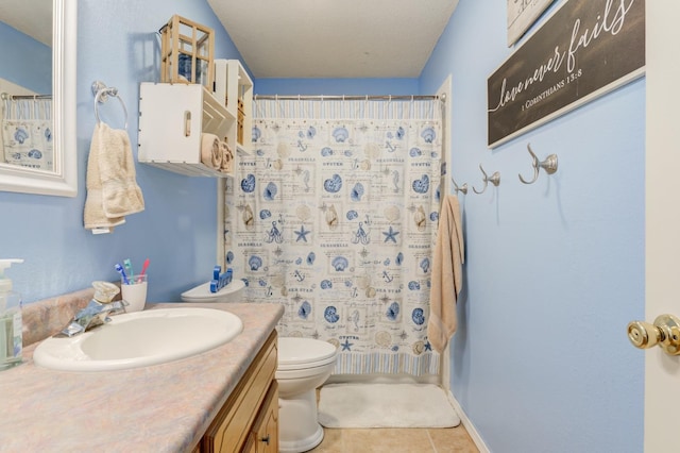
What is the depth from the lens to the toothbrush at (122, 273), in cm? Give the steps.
Opposite edges: (117, 263), (127, 284)
Physical size parallel to the image plane ≈ 7.6 cm
Apparent size = √((127 − 117)² + (284 − 263)²) = 23 px
Focal length ≈ 340 px
Distance from the camera = focal length × physical size ÷ apparent size = 340 × 7.6 ÷ 23 = 112.3 cm
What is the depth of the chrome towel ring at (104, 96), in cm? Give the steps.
Opposite edges: (94, 81), (126, 130)
Physical size parallel to the image plane ≈ 18.5 cm
Apparent size = √((126 − 94)² + (130 − 81)²) = 59 px
Distance from the camera = focal length × physical size ÷ apparent size = 340 × 18.5 ÷ 59 = 106.6 cm
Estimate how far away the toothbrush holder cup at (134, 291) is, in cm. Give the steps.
Opposite edges: (134, 276), (134, 312)
Physical size parallel to the image plane ≈ 11.7 cm
Apparent size = 312 − 276 = 36 px
Distance from the camera = focal length × physical size ÷ apparent size = 340 × 11.7 ÷ 36 = 110.5 cm
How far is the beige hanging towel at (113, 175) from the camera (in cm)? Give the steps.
Opposite edges: (102, 121), (101, 228)
Physical size parallel to the image plane ≈ 32.3 cm
Apparent size = √((102 − 101)² + (228 − 121)²) = 107 px
Distance from the camera = focal length × physical size ÷ apparent size = 340 × 32.3 ÷ 107 = 102.6 cm
